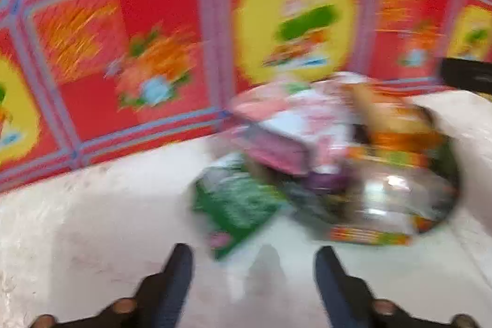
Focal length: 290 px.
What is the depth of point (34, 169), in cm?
21.9
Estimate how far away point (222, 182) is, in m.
0.16
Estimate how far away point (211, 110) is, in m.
0.25
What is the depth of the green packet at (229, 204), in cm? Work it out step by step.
True size ≈ 4.9 cm
Edges: (200, 172), (256, 234)
Size in pixels = √((256 − 200)² + (234 − 172)²) = 84 px
Distance = focal length × true size / size in pixels = 290 × 4.9 / 84 = 16.9 cm
